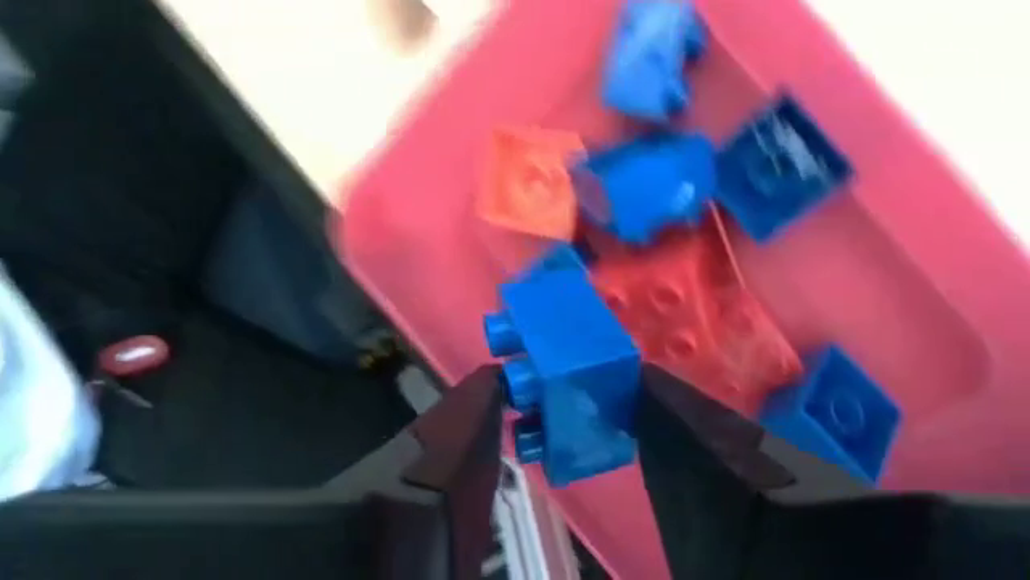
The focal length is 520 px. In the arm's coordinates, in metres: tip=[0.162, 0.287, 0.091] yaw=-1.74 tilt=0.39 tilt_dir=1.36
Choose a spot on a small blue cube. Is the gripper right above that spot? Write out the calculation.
Small blue cube: at (831, 413)
Where the gripper would land: (568, 381)
Error right in the picture ≈ 0.062 m
Error up in the picture ≈ -0.029 m
Picture right, in the arm's axes = (cos(yaw), sin(yaw)) = (cos(-1.74), sin(-1.74)) = (-0.168, -0.986)
Picture up, in the arm's axes = (-sin(yaw), cos(yaw)) = (0.986, -0.168)
Move = error right × picture right + error up × picture up = 0.062 × (-0.168, -0.986) + (-0.029) × (0.986, -0.168) = (-0.039, -0.056) m
Goal = tip + move = (0.162, 0.287) + (-0.039, -0.056) = (0.123, 0.231) m
Distance to move = √((-0.039)² + (-0.056)²) = 0.068 m
Lined up (within 0.02 m)? 0.068 ≥ 0.02, so no
